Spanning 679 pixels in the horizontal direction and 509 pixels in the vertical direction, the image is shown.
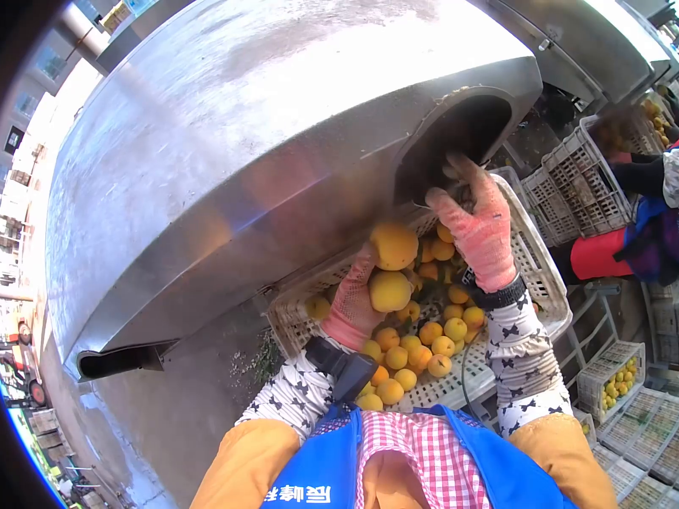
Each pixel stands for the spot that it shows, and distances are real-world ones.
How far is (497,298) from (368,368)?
6.94 inches

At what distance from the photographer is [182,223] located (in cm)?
19.0

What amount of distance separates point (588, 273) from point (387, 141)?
0.916m

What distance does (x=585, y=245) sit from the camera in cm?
59.4

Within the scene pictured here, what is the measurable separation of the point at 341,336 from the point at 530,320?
242 millimetres

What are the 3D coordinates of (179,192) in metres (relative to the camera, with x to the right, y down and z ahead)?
(-0.140, -0.053, 0.189)

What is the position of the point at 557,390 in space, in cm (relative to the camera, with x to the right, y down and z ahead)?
(26.5, 17.4, 20.6)

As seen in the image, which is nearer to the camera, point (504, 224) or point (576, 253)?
point (504, 224)

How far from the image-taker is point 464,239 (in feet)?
0.821

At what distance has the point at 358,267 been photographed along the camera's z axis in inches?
12.56

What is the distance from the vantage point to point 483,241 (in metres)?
0.239

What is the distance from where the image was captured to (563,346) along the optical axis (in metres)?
1.096

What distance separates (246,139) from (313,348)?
0.856 feet

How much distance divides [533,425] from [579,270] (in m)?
0.786

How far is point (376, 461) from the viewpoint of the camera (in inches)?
6.96

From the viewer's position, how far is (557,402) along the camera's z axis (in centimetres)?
18.5

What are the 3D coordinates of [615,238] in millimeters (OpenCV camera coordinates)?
(820, -56, 446)

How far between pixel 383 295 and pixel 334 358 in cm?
10.4

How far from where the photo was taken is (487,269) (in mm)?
248
